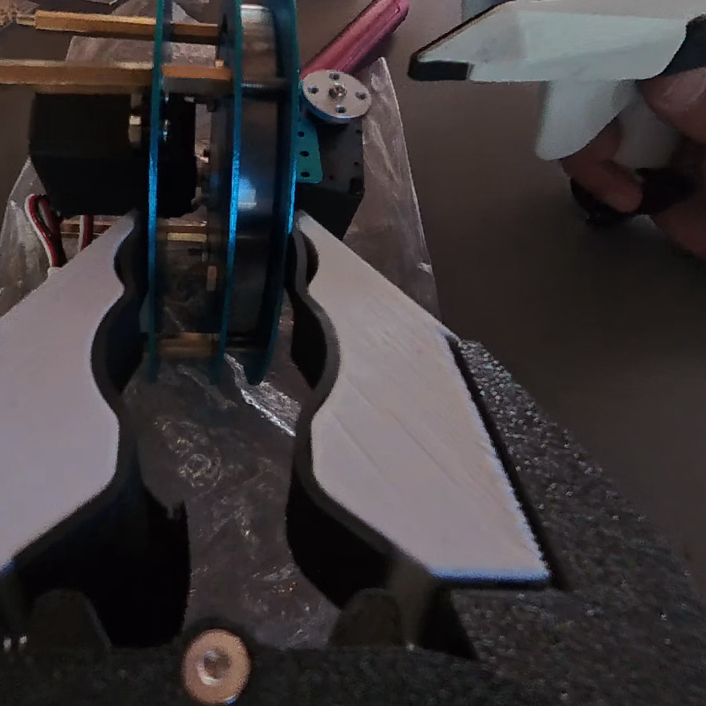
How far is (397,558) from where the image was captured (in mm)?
71

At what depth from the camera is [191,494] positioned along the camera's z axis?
185mm

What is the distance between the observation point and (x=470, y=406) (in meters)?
0.09

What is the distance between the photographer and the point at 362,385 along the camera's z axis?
0.293ft

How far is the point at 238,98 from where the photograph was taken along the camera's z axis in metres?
0.11

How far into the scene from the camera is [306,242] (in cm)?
11.9

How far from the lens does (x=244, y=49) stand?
0.405 ft

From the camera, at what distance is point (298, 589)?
184mm
